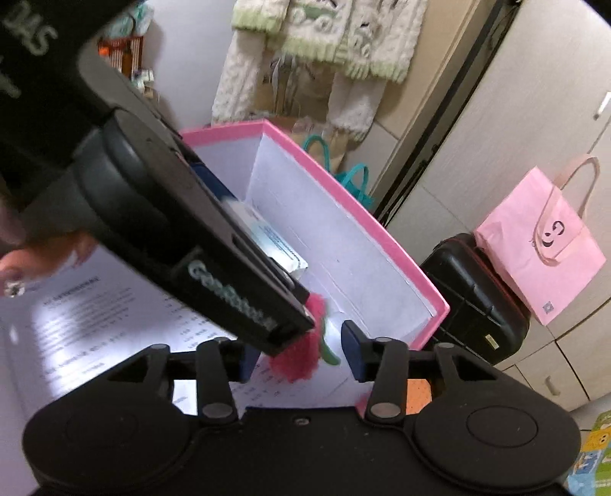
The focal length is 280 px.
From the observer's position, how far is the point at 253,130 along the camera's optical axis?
0.216 metres

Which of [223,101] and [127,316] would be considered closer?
[127,316]

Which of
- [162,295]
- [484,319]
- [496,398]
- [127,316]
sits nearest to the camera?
[496,398]

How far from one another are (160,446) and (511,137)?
85.5 cm

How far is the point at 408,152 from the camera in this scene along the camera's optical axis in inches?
38.25

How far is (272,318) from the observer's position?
0.083 metres

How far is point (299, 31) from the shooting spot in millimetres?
541

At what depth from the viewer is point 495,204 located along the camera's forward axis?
655 mm

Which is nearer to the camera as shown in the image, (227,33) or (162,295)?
(162,295)

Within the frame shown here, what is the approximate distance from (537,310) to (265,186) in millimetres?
688

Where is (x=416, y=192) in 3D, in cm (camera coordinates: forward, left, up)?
(84.4, -37.4, 23.2)

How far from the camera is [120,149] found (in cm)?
4.4

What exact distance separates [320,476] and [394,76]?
943mm

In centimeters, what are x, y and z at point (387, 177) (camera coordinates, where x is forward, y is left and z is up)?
(104.8, -34.1, 34.3)

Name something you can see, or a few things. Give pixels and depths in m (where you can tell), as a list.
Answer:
- tissue pack (272, 244): 0.154 m
- pink box (382, 244): 0.185 m
- pink fluffy toy (301, 353)

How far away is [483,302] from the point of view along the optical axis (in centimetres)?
58.3

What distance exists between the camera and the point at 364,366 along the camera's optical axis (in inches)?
3.98

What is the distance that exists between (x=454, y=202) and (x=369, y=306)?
0.718 metres
